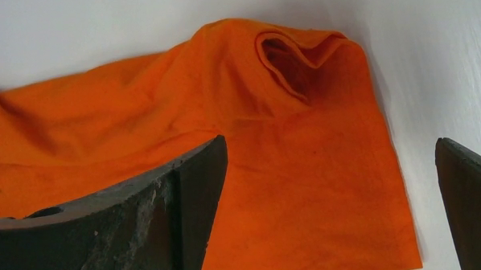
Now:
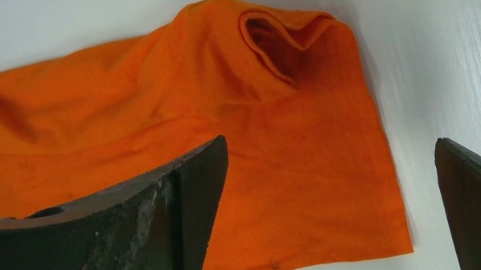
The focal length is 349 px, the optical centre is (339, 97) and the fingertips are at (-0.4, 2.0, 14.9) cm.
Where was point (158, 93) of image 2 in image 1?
[175, 108]
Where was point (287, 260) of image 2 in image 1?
out of view
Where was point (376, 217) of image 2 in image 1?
[385, 231]
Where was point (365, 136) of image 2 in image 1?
[375, 151]
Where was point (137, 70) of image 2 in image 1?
[155, 85]
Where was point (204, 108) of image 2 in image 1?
[219, 123]
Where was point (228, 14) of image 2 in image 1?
[244, 34]
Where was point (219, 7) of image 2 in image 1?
[236, 27]
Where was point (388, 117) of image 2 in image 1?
[397, 133]
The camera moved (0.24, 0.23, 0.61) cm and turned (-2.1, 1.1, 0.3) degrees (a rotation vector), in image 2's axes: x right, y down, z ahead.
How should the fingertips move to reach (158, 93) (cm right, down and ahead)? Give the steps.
Match in image 1: (175, 108)
Lens distortion: small
Without the rotation = (175, 108) rotated by (2.1, -1.1, -0.3) degrees = (167, 96)
Parallax in x = 167 - 158 = 9 px, too small to triangulate
Depth ≈ 23.7 cm
Right of the camera = (x - centre x) · depth / focal length = (158 - 339) · 23.7 / 349 = -12.3 cm
Down from the camera = (y - centre y) · depth / focal length = (93 - 97) · 23.7 / 349 = -0.3 cm
From the fingertips = (right, down, depth) - fingertips = (-12.3, -0.3, 23.7) - (-0.4, 2.0, 14.9) = (-11.9, -2.3, 8.8) cm
Between the fingers? no
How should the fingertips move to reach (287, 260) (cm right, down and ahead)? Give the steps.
Match in image 1: out of view, so can't triangulate
Depth ≈ 26.3 cm
Right of the camera = (x - centre x) · depth / focal length = (287 - 339) · 26.3 / 349 = -3.9 cm
Down from the camera = (y - centre y) · depth / focal length = (260 - 97) · 26.3 / 349 = 12.3 cm
From the fingertips = (right, down, depth) - fingertips = (-3.9, 12.3, 26.3) - (-0.4, 2.0, 14.9) = (-3.5, 10.3, 11.4) cm
Between the fingers? no
